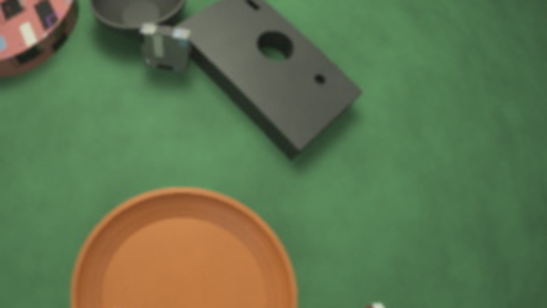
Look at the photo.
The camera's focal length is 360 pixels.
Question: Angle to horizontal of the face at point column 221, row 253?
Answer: Roughly 0°.

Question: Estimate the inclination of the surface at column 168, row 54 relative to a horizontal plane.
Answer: Roughly 90°.

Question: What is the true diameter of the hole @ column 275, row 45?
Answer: Roughly 3.6 cm.

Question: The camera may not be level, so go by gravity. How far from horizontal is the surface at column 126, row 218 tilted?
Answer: Roughly 44°.

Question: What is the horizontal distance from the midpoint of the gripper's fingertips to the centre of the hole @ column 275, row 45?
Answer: Roughly 22.8 cm.

